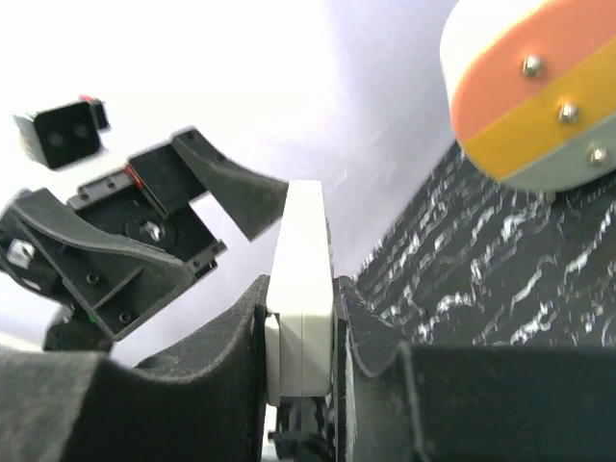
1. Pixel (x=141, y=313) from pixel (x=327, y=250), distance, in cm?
14.6 centimetres.
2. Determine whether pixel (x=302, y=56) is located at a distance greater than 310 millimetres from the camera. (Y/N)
Y.
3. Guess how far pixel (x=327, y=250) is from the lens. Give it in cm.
15.4 centimetres.
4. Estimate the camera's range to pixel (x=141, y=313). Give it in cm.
24.7 centimetres.
